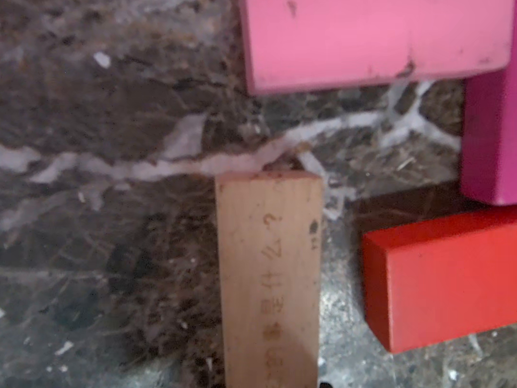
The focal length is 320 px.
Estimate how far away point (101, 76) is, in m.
0.076
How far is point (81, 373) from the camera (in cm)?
9.2
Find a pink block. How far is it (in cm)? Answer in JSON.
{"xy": [361, 11], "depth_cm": 6.7}
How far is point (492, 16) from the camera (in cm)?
7.2
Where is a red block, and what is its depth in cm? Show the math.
Position in the image: (460, 275)
Edge pixels: (467, 212), (490, 329)
Apparent size = sqrt((490 - 467)**2 + (329 - 212)**2) = 119 px
Real size ~ 3.2 cm
Distance from the camera = focal length * real size / apparent size = 320 * 3.2 / 119 = 8.6 cm
